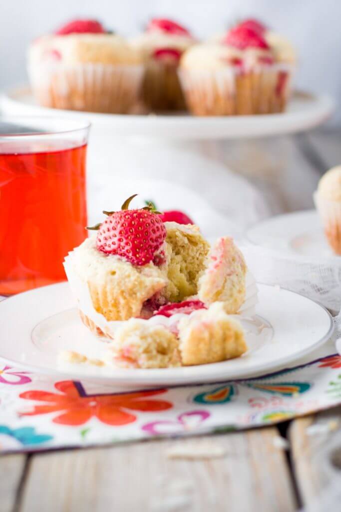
Input: Tell me: the spot at (16, 173) or the whole strawberry at pixel (131, 234), which is nearer the camera? Reply in plain English.
Output: the whole strawberry at pixel (131, 234)
Input: How far are the whole strawberry at pixel (131, 234) and the muffin at pixel (159, 290) from each other? Reply in plain English.
Output: I get 2.7 cm.
Input: Identify whichever of the cupcake paper wrapper at pixel (157, 319) and the spot at (16, 203) lies farther from the camera. Reply in plain English.
Output: It's the spot at (16, 203).
